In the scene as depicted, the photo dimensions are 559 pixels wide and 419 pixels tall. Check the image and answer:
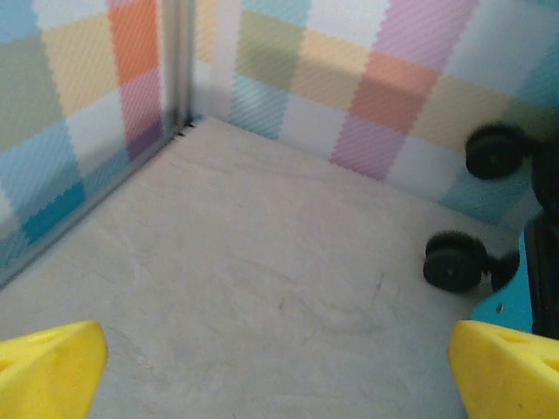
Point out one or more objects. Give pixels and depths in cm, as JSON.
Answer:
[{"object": "luggage", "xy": [516, 300], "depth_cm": 28.1}]

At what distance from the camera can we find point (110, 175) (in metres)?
0.462

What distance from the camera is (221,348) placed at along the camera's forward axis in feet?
0.976

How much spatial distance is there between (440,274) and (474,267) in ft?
0.115

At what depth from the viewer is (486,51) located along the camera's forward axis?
374 mm

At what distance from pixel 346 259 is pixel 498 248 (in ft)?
0.740

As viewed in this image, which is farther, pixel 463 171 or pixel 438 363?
pixel 463 171

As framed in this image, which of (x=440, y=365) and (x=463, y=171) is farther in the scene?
(x=463, y=171)

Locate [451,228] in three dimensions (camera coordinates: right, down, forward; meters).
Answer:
(0.240, 0.024, 0.463)

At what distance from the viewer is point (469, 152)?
1.306 ft

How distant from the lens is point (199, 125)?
520mm

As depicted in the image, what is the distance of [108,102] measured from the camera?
409mm

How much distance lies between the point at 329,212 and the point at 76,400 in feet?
1.253

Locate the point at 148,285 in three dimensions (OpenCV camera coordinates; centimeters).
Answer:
(-12.0, 7.2, 32.6)

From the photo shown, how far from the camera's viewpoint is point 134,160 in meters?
0.499

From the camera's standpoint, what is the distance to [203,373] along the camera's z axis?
0.922 ft

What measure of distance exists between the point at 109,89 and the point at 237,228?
22.3cm

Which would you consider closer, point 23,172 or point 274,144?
point 23,172
